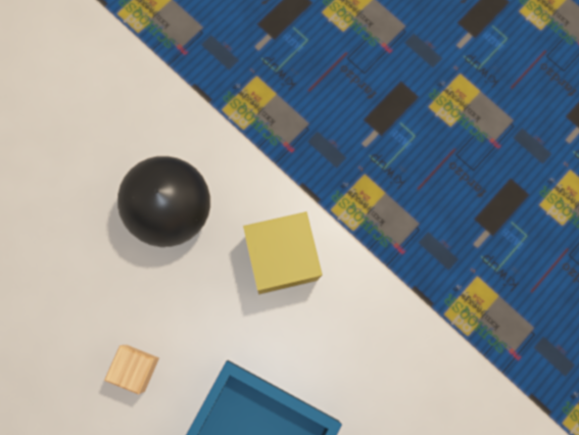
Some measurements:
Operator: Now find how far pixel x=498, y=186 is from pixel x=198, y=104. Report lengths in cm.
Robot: 108.1 cm
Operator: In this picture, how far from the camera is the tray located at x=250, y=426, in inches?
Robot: 17.7 in
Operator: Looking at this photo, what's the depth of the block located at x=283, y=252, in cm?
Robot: 43.1 cm
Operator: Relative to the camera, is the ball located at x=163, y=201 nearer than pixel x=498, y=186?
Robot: Yes
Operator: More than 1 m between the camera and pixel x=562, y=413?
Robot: Yes
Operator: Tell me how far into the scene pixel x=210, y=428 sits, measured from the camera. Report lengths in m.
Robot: 0.449 m
